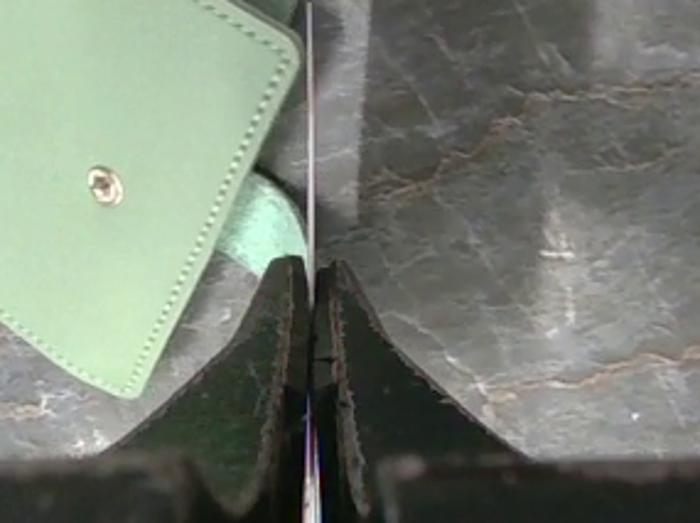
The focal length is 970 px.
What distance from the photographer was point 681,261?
16.4 centimetres

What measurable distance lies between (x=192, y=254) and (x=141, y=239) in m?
0.012

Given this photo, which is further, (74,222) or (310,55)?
(74,222)

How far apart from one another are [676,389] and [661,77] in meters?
0.056

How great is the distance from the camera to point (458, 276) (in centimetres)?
18.5

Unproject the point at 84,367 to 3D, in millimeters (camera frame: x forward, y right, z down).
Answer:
(225, -62, 24)

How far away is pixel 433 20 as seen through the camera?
0.166 m

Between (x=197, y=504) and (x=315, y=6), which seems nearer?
(x=197, y=504)

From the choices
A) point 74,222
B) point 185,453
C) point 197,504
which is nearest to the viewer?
point 197,504

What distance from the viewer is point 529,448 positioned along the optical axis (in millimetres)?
193

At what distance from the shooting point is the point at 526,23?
0.159 meters

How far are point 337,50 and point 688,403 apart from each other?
90 mm

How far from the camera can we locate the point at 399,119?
178 millimetres

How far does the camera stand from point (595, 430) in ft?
0.606

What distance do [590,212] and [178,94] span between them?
79 mm

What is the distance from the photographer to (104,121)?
19.1cm

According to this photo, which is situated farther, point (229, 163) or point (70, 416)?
point (70, 416)

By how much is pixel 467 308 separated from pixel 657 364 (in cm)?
3.6

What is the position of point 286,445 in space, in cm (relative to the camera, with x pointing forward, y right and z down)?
(8.5, -0.6, 1.6)

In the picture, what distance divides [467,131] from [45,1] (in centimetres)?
8.8

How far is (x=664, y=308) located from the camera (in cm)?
16.9

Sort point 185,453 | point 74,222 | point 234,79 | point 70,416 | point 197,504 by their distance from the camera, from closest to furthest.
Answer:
point 197,504 < point 185,453 < point 234,79 < point 74,222 < point 70,416

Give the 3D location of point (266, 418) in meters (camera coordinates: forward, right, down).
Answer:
(0.090, -0.008, 0.014)
